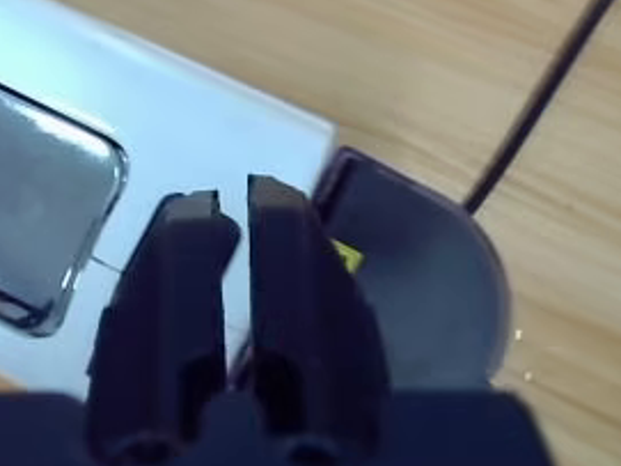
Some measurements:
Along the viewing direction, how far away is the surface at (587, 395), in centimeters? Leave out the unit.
38.2
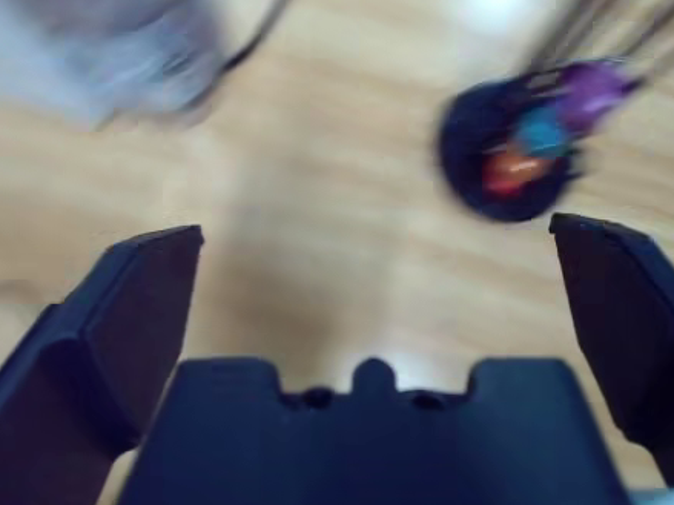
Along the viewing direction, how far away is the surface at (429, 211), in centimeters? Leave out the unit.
32.5
